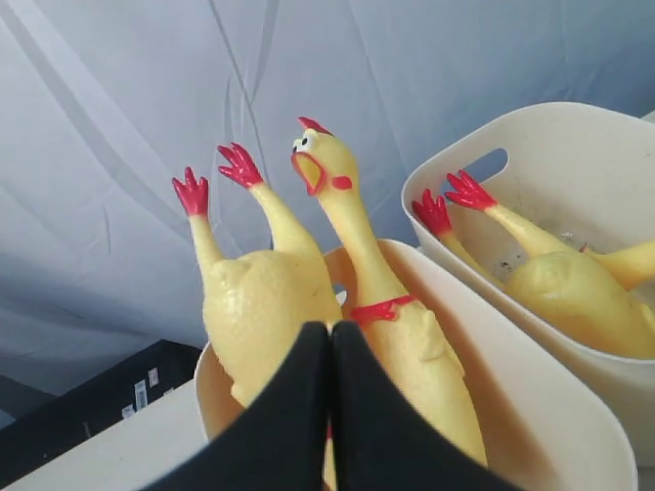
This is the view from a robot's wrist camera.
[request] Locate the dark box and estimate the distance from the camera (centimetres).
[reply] (93, 410), 84.2 cm
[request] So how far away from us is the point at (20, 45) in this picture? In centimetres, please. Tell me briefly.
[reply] 44.9 cm or so.
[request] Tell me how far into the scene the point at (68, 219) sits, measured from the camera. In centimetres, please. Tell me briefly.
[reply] It's about 56.2 cm away.
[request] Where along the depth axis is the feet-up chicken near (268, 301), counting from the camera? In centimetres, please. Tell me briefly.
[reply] About 29.2 cm from the camera.
